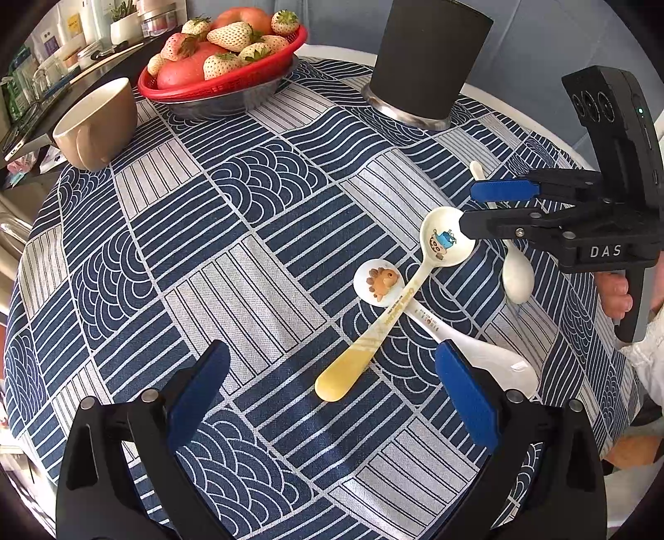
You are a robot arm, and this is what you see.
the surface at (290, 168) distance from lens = 7 in
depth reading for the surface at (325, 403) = 5 in
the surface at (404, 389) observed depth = 5 in
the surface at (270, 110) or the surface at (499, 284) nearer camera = the surface at (499, 284)
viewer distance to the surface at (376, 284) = 6 in
